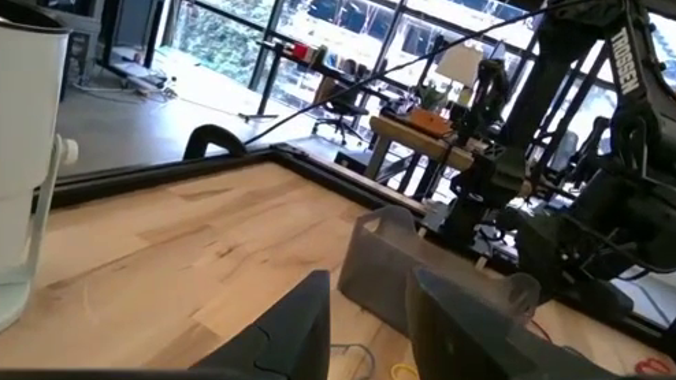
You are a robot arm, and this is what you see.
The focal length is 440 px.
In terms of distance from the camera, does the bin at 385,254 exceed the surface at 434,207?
no

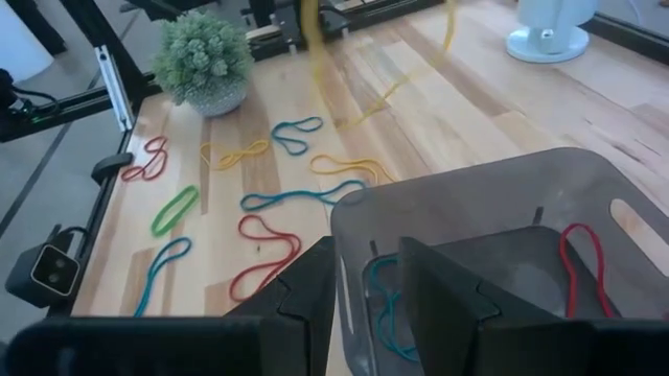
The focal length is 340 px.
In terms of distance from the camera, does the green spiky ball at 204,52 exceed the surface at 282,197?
yes

